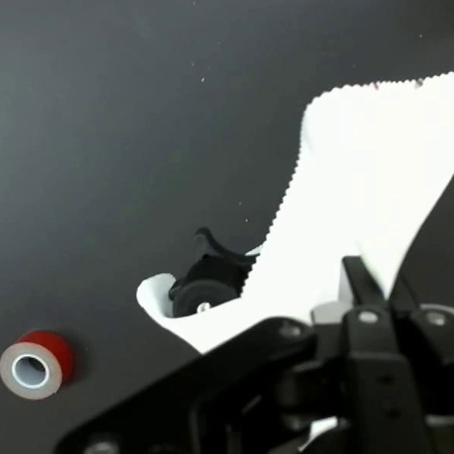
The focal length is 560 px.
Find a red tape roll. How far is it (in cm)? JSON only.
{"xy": [37, 362], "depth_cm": 47.9}
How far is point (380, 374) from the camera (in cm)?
9.9
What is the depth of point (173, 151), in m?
0.427
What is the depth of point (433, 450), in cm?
8.2
